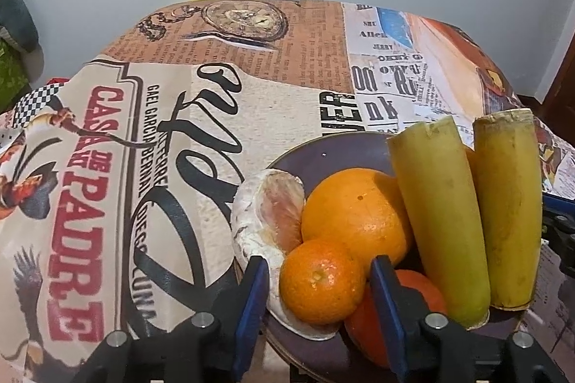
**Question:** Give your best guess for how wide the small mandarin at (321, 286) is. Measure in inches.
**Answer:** 1.5 inches

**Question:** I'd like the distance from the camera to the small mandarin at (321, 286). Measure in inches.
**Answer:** 4.5 inches

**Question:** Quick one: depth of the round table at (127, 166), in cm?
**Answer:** 20.2 centimetres

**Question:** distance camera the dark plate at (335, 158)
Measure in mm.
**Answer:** 223 millimetres

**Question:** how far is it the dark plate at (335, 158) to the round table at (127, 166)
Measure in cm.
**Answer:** 16.7 centimetres

